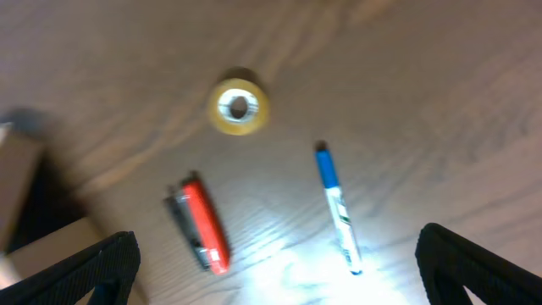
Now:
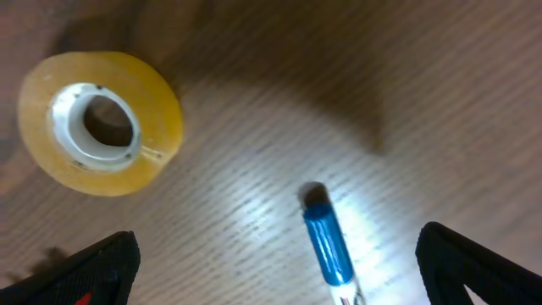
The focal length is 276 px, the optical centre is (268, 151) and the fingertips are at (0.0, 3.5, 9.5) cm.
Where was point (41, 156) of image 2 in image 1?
[212, 116]
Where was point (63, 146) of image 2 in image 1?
[221, 113]
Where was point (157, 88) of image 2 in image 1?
[261, 95]
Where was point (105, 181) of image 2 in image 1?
[232, 128]
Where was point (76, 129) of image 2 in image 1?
[227, 108]
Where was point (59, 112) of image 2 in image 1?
[223, 100]
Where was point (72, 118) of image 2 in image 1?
[226, 104]
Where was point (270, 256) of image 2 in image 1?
[296, 172]
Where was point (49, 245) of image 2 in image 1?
[193, 168]
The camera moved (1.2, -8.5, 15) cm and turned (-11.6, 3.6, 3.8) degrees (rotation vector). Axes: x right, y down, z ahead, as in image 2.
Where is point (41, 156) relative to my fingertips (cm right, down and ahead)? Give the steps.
In image 1: (212, 116)
Lens distortion: small
Without the rotation = (212, 116) rotated by (11.6, -3.6, -3.8) degrees = (186, 61)
Shift in x = 186 − 41 = 145 px
Pixels from centre = 186 − 268 = -82 px
Depth = (focal length × move right − pixels from centre × move ahead) / shift = (276 × 1.2 − (-82) × 15) / 145 = (331.2 − (-1230)) / 145 = 1561.2 / 145 = 10.8 cm
Right of the camera = (x − centre x) × depth / focal length = (41 − 268) × 10.8 / 276 = -8.9 cm
Down from the camera = (y − centre y) × depth / focal length = (156 − 151) × 10.8 / 276 = 0.2 cm
Offset = (right, down, depth) − fingertips = (-8.9, 0.2, 10.8) − (0.0, 3.5, 9.5) = (-8.9, -3.3, 1.3) cm
Between the fingers? no
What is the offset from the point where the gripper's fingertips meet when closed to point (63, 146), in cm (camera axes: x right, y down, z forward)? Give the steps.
In image 1: (221, 113)
Lens distortion: small
Without the rotation = (221, 113) rotated by (11.6, -3.6, -3.8) degrees = (196, 57)
Shift in x = 196 − 63 = 133 px
Pixels from centre = 196 − 268 = -72 px
Depth = (focal length × move right − pixels from centre × move ahead) / shift = (276 × 1.2 − (-72) × 15) / 133 = (331.2 − (-1080)) / 133 = 1411.2 / 133 = 10.6 cm
Right of the camera = (x − centre x) × depth / focal length = (63 − 268) × 10.6 / 276 = -7.9 cm
Down from the camera = (y − centre y) × depth / focal length = (146 − 151) × 10.6 / 276 = -0.2 cm
Offset = (right, down, depth) − fingertips = (-7.9, -0.2, 10.6) − (0.0, 3.5, 9.5) = (-7.9, -3.7, 1.1) cm
Between the fingers? no
